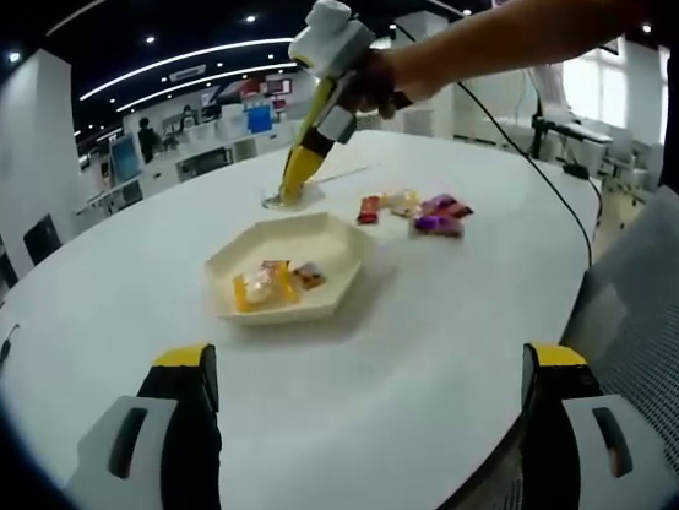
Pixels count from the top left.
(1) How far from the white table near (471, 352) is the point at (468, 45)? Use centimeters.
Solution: 29.1 cm or so.
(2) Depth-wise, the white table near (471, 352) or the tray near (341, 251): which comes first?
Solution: the white table
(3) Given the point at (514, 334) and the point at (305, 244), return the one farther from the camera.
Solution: I think the point at (305, 244).
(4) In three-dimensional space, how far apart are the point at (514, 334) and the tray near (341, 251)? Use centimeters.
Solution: Looks like 23.6 cm.
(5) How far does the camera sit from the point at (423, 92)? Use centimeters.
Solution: The camera is 21.9 cm from the point at (423, 92).
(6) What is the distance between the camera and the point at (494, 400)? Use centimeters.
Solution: Its depth is about 15.6 cm.
